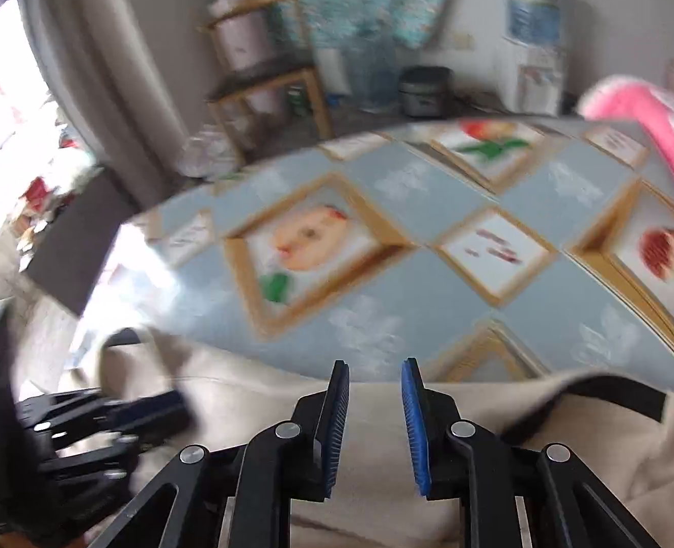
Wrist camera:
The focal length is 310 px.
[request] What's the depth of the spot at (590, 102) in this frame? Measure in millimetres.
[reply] The camera is 352 mm from the spot at (590, 102).
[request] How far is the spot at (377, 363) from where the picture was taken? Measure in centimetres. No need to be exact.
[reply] It's roughly 19 cm from the lens.
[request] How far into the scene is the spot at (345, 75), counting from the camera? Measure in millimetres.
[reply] 1364 mm or so.
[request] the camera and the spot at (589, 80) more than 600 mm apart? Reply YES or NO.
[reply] YES
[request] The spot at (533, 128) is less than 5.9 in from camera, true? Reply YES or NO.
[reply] NO
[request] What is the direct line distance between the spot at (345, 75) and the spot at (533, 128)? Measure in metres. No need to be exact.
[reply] Straight line: 1.38 m.
